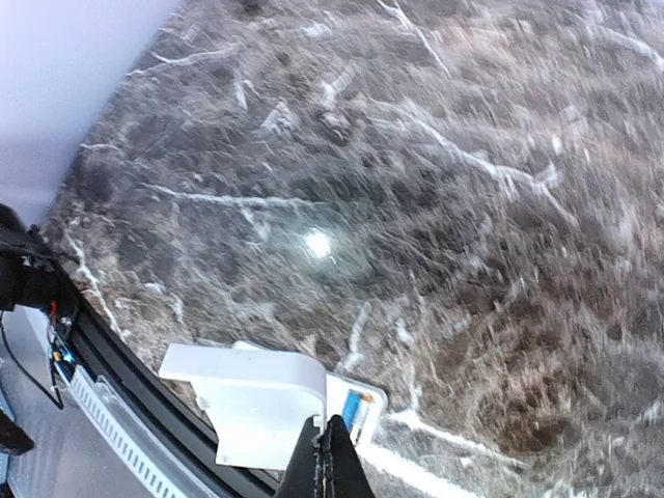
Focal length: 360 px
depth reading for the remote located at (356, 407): 25.3 centimeters
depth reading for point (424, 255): 28.1 centimeters
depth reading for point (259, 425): 8.9 centimeters
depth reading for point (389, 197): 30.5 centimeters
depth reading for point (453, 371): 24.8 centimeters
